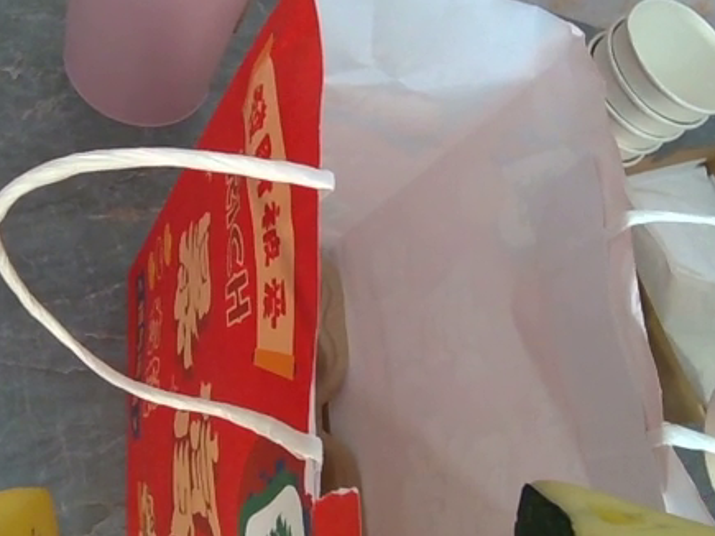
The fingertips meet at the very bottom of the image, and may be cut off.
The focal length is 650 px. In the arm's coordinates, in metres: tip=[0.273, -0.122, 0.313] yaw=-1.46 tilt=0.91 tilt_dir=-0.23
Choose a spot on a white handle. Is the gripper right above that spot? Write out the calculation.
White handle: at (303, 444)
Going straight down, the gripper lands at: (71, 531)
Error right in the picture ≈ 0.022 m
Error up in the picture ≈ 0.017 m
Picture right, in the arm's axes = (cos(yaw), sin(yaw)) = (cos(-1.46), sin(-1.46)) = (0.111, -0.994)
Picture up, in the arm's axes = (-sin(yaw), cos(yaw)) = (0.994, 0.111)
Move = error right × picture right + error up × picture up = 0.022 × (0.111, -0.994) + 0.017 × (0.994, 0.111) = (0.019, -0.020) m
New position = tip + move = (0.273, -0.122) + (0.019, -0.020) = (0.292, -0.142) m
Length of the move = √(0.019² + (-0.020)²) = 0.028 m
Lined up (within 0.02 m)? 0.028 ≥ 0.02, so no
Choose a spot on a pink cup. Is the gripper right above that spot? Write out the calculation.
Pink cup: at (156, 9)
Going straight down, the gripper lands at: (71, 531)
Error right in the picture ≈ 0.003 m
Error up in the picture ≈ 0.266 m
Picture right, in the arm's axes = (cos(yaw), sin(yaw)) = (cos(-1.46), sin(-1.46)) = (0.111, -0.994)
Picture up, in the arm's axes = (-sin(yaw), cos(yaw)) = (0.994, 0.111)
Move = error right × picture right + error up × picture up = 0.003 × (0.111, -0.994) + 0.266 × (0.994, 0.111) = (0.265, 0.027) m
New position = tip + move = (0.273, -0.122) + (0.265, 0.027) = (0.538, -0.095) m
Length of the move = √(0.265² + 0.027²) = 0.266 m
Lined up (within 0.02 m)? 0.266 ≥ 0.02, so no
